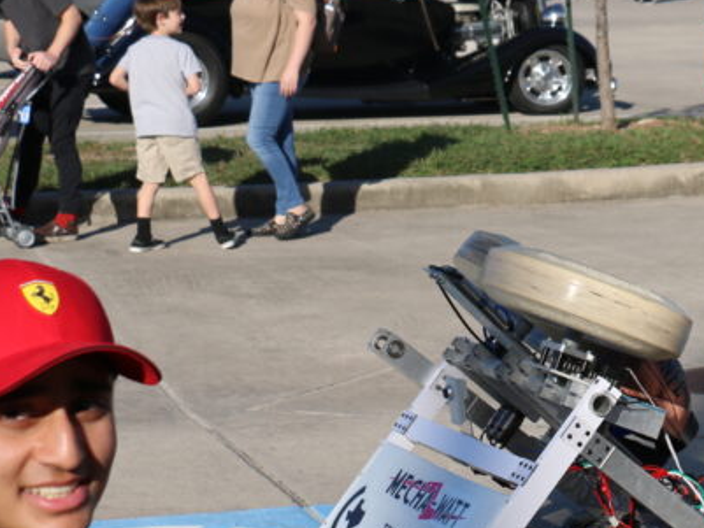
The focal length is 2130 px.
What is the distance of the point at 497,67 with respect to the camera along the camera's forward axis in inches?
650

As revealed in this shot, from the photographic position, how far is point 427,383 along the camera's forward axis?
5.56 meters

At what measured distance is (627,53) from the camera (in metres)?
25.9

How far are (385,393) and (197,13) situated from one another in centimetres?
1011

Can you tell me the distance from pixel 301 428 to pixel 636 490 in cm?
288

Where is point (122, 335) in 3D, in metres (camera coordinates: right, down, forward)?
(-1.01, 0.32, 9.60)

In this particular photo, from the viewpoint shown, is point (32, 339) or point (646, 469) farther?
point (646, 469)

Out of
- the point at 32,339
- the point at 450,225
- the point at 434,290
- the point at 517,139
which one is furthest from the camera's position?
the point at 517,139

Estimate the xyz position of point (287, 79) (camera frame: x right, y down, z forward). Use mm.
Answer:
(-356, -1024, 11972)

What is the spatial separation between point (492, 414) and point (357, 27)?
13123mm

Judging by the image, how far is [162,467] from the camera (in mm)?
7350

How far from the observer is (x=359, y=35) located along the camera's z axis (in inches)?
725

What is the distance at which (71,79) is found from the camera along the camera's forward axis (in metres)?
12.4

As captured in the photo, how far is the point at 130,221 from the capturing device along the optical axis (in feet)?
42.3

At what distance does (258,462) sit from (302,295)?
315cm

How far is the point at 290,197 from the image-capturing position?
1214 centimetres

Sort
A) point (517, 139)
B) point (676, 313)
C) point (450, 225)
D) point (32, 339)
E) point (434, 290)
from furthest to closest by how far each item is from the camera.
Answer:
point (517, 139) > point (450, 225) > point (434, 290) > point (676, 313) > point (32, 339)

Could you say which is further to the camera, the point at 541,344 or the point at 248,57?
the point at 248,57

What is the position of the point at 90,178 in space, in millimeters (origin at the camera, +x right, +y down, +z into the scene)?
(-1619, -536, 13588)

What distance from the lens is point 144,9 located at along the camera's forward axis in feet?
37.6

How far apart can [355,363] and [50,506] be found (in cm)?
666

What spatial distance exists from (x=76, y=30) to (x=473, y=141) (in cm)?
378

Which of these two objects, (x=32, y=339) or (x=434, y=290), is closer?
(x=32, y=339)
